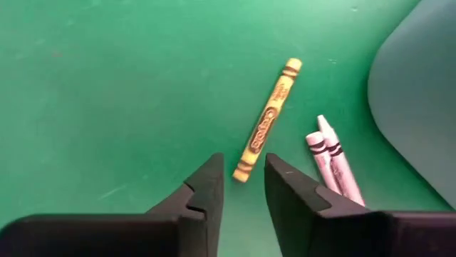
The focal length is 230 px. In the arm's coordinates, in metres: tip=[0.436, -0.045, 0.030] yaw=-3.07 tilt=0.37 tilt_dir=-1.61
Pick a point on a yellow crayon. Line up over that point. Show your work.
Yellow crayon: at (273, 108)
Where the gripper would land: (242, 160)
Offset right in the image ≈ 0.018 m
Offset up in the image ≈ 0.031 m
Image right, in the arm's axes = (cos(yaw), sin(yaw)) = (cos(-3.07), sin(-3.07)) = (-0.997, -0.072)
Image up, in the arm's axes = (-sin(yaw), cos(yaw)) = (0.072, -0.997)
Move = offset right · image right + offset up · image up = 0.018 · (-0.997, -0.072) + 0.031 · (0.072, -0.997) = (-0.016, -0.032) m
Goal = tip + move = (0.436, -0.045) + (-0.016, -0.032) = (0.420, -0.077) m
Length of the move = √((-0.016)² + (-0.032)²) = 0.036 m
Lined up already (within 0.02 m)? 0.036 ≥ 0.02, so no
